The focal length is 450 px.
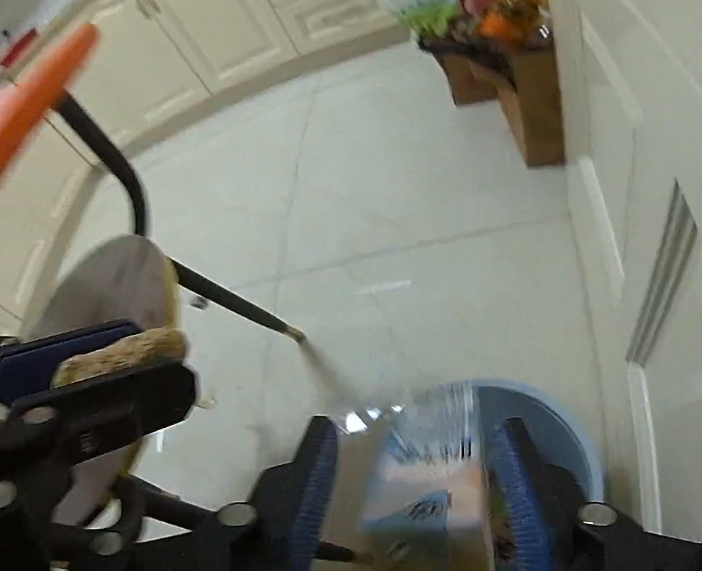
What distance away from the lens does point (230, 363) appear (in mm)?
964

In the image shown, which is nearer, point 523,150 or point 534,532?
point 534,532

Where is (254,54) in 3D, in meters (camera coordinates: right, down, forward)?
(-0.381, -0.858, 1.480)

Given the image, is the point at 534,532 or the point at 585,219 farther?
the point at 585,219

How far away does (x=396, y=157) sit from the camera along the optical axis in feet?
3.573

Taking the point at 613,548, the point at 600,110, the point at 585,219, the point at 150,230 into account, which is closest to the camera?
the point at 613,548

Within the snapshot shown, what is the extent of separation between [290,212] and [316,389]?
49.8cm

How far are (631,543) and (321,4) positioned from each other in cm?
161.0

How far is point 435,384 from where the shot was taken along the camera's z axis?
0.752 metres

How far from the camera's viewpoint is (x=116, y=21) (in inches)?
50.80

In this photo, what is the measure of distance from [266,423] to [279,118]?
101.2 cm

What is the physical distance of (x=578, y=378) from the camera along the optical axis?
65.2cm

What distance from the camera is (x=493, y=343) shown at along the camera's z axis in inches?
29.34

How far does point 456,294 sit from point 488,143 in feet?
1.354

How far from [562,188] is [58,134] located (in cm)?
205.1

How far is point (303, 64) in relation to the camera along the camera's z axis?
1523mm

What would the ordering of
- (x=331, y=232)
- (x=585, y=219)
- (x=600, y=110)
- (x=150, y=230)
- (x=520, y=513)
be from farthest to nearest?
(x=150, y=230)
(x=331, y=232)
(x=585, y=219)
(x=600, y=110)
(x=520, y=513)

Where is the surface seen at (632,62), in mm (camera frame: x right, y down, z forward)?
(181, -156, 229)

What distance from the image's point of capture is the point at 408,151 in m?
1.083

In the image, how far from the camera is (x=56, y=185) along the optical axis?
5.461 feet

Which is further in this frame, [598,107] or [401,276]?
[401,276]

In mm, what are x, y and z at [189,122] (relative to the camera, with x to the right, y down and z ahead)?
(-708, -698, 1742)

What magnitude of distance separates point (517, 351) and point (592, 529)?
70.3cm
